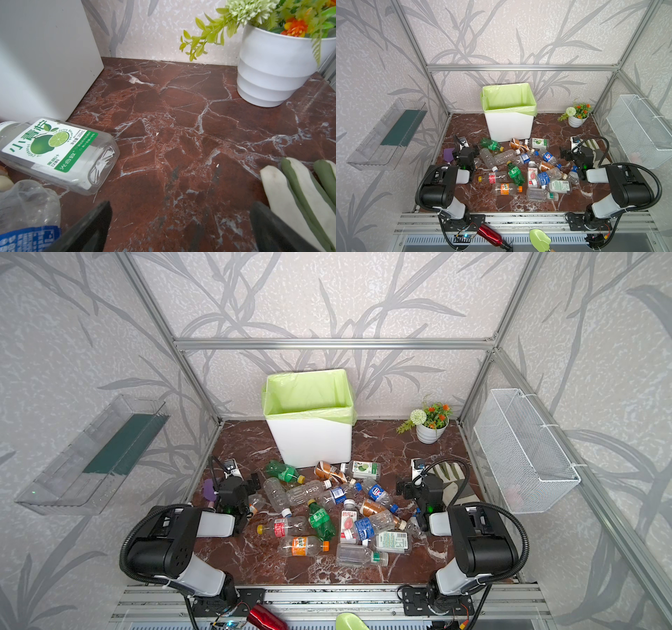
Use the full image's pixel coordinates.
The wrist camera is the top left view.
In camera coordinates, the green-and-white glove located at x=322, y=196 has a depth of 15.6 cm.
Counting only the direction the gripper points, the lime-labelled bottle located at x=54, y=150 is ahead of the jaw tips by 7.5 cm.
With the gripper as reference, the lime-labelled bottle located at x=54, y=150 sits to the left.
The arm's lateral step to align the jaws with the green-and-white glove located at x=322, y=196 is 16.0 cm right.
